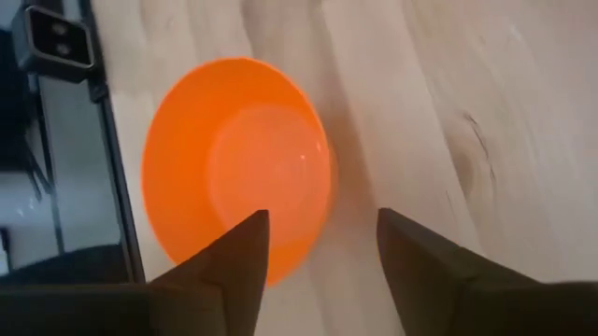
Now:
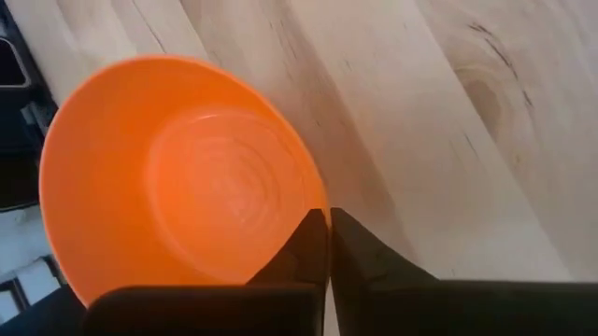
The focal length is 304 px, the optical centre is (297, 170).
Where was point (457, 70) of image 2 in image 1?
[448, 142]
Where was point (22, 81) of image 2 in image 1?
[88, 63]
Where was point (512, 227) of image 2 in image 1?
hidden
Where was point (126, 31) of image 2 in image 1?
[194, 47]
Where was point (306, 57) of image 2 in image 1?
[339, 105]
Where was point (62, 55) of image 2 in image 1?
[127, 50]
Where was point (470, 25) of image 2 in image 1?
[463, 114]
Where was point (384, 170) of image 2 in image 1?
[380, 204]
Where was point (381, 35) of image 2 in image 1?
[399, 104]
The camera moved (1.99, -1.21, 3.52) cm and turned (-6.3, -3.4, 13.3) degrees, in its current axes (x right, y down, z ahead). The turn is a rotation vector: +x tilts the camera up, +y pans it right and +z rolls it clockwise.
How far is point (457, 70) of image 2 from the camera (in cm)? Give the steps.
Same point in image 1: (448, 142)
Lens distortion: small
With the camera's turn undone = (448, 142) rotated by (6.3, 3.4, -13.3) degrees = (460, 68)
Disparity in x = 460 - 457 = 3 px, too small to triangulate
Estimated depth ≈ 11.6 cm
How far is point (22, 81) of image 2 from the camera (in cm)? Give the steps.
Same point in image 1: (88, 63)
Lens distortion: small
With the camera's turn undone = (88, 63) rotated by (6.3, 3.4, -13.3) degrees = (84, 79)
Disparity in x = 84 - 22 = 62 px
Pixels from centre = 84 - 297 = -213 px
Depth = (focal length * move right - pixels from centre * move ahead) / disparity = (304 * 1.99 - (-213) * 3.52) / 62 = (604.96 - (-749.76)) / 62 = 1354.72 / 62 = 21.9 cm
